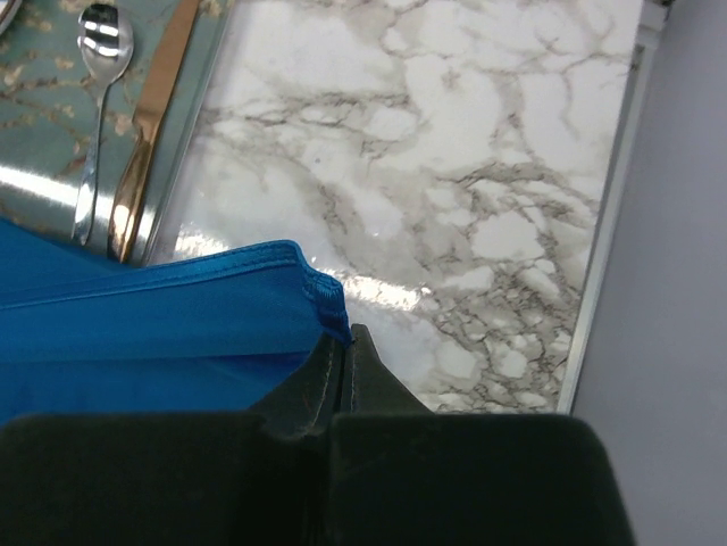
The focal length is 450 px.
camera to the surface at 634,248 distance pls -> About 14.7 inches.
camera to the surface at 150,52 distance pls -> About 12.7 inches.
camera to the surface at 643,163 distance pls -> About 15.2 inches.
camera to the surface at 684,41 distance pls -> About 15.1 inches.
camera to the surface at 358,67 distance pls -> About 13.5 inches.
